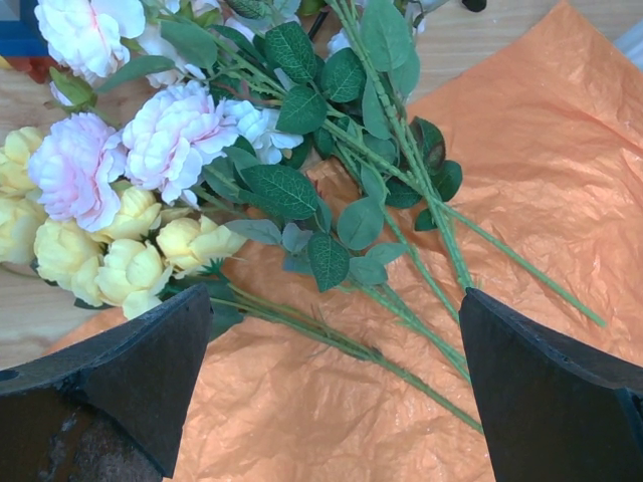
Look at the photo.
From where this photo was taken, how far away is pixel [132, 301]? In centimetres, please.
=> I'd say 26.7 cm.
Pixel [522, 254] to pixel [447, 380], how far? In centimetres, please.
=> Close to 12.1 cm.
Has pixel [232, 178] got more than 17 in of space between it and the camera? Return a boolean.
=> false
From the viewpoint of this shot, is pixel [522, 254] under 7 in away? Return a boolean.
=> false
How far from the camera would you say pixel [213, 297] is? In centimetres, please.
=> Somewhere near 29.7 cm.
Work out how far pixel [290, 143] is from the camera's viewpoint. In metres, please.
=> About 0.317 m.
